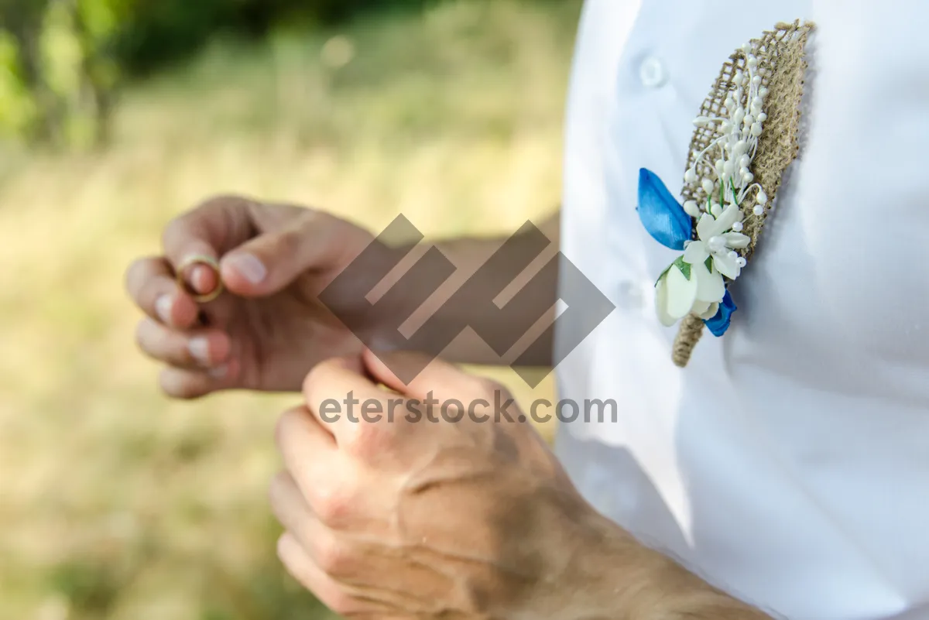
(1) Is the burlap leaf at pixel column 772, row 140 small enough across to fit a 6 cm opening? (Y/N)
Solution: Y
(2) What distance is there between the boutonniere at pixel column 726, row 183 and the burlap leaf at pixel column 772, row 140? Report lengths in cm.
Solution: 2.1
(3) Does the boutonniere at pixel column 726, row 183 fit in 7.9 cm of space side to side? (Y/N)
Solution: Y
(4) Tell me how long the burlap leaf at pixel column 772, row 140 is, end to end. Report lengths in cm.
Solution: 12.1
(5) wondering how long the boutonniere at pixel column 726, row 183 is
Report lengths in cm.
Solution: 12.2
